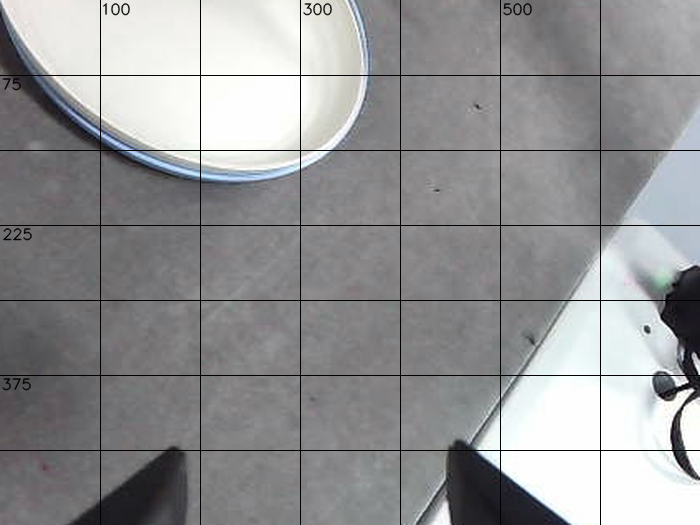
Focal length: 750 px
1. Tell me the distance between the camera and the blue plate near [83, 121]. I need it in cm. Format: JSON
{"answer_cm": 35.4}
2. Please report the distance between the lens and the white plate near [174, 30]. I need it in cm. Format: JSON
{"answer_cm": 41.1}
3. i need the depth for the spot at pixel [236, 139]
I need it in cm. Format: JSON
{"answer_cm": 40.3}
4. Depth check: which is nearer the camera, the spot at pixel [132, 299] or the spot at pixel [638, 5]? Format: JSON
{"answer": "spot at pixel [132, 299]"}
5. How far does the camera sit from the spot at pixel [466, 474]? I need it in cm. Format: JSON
{"answer_cm": 10.8}
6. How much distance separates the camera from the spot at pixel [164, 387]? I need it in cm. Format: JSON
{"answer_cm": 33.9}
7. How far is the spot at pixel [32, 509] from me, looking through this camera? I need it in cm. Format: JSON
{"answer_cm": 29.5}
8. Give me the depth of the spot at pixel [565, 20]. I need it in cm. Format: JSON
{"answer_cm": 58.9}
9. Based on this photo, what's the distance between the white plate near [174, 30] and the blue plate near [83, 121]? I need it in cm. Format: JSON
{"answer_cm": 8.8}
